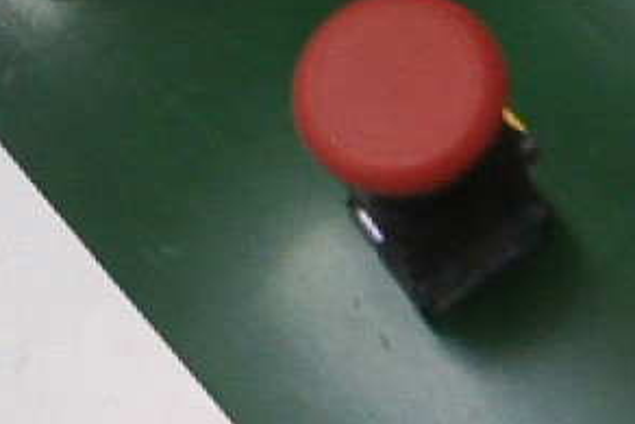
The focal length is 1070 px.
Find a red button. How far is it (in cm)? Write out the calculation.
Position in the image: (403, 75)
Edges: (325, 166), (474, 17)
Size in the image = sqrt((474 - 325)^2 + (166 - 17)^2) = 211 px
Actual size: about 3.5 cm
Depth = focal length * actual size / size in the image = 1070 * 3.5 / 211 = 17.7 cm
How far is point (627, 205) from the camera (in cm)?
24.9
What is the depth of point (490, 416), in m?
0.237
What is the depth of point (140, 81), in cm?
27.5
